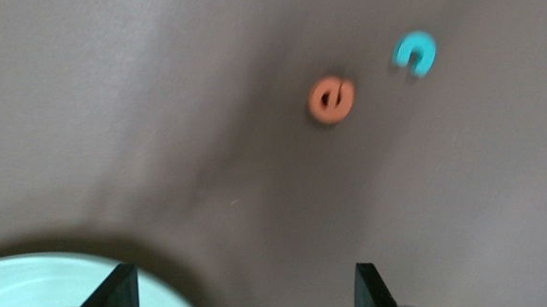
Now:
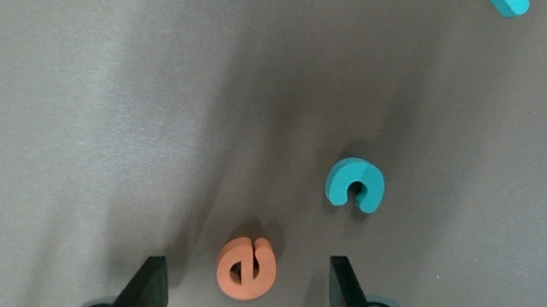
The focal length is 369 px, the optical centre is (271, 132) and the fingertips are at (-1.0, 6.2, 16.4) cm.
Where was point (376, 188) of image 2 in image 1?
[429, 56]
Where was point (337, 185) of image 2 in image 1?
[403, 50]
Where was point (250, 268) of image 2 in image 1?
[335, 98]
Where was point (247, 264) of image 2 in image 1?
[333, 94]
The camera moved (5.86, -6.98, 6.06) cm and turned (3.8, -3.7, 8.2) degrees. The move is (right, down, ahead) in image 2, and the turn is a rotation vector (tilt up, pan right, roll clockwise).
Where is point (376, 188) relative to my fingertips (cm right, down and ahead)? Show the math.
Match in image 1: (429, 56)
Lens distortion: small
With the camera's turn undone = (429, 56) rotated by (-3.8, 3.7, -8.2) degrees = (444, 56)
Shift in y = 56 - 188 = -132 px
Pixels from centre = 56 - 132 = -76 px
Depth = (focal length * move down - pixels from centre * move ahead) / shift = (369 * (-6.98) - (-76) * 6.06) / (-132) = (-2575.62 - (-460.56)) / (-132) = -2115.06 / (-132) = 16.0 cm
Right of the camera = (x - centre x) * depth / focal length = (376 - 271) * 16.0 / 369 = 4.6 cm
Down from the camera = (y - centre y) * depth / focal length = (188 - 132) * 16.0 / 369 = 2.4 cm
From the fingertips = (right, down, depth) - fingertips = (4.6, 2.4, 16.0) - (-1.0, 6.2, 16.4) = (5.6, -3.8, -0.4) cm
Between the fingers? no
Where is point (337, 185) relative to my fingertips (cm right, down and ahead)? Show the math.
Match in image 1: (403, 50)
Lens distortion: small
With the camera's turn undone = (403, 50) rotated by (-3.8, 3.7, -8.2) degrees = (417, 54)
Shift in y = 54 - 185 = -131 px
Pixels from centre = 54 - 132 = -78 px
Depth = (focal length * move down - pixels from centre * move ahead) / shift = (369 * (-6.98) - (-78) * 6.06) / (-131) = (-2575.62 - (-472.68)) / (-131) = -2102.94 / (-131) = 16.1 cm
Right of the camera = (x - centre x) * depth / focal length = (337 - 271) * 16.1 / 369 = 2.9 cm
Down from the camera = (y - centre y) * depth / focal length = (185 - 132) * 16.1 / 369 = 2.3 cm
From the fingertips = (right, down, depth) - fingertips = (2.9, 2.3, 16.1) - (-1.0, 6.2, 16.4) = (3.9, -3.9, -0.3) cm
Between the fingers? no
